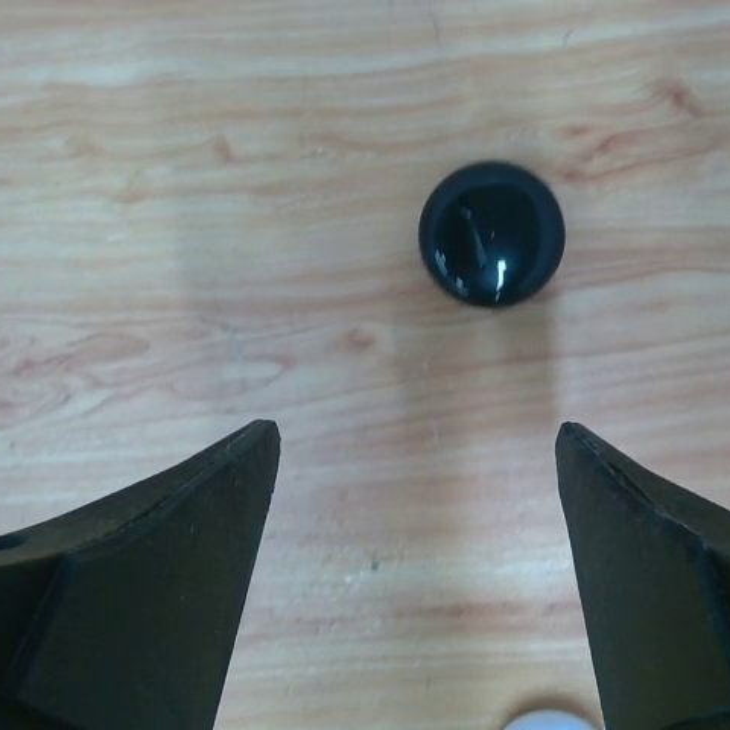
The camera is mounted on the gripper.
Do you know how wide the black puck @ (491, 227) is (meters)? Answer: 0.047m
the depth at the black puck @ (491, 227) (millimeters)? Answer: 194mm
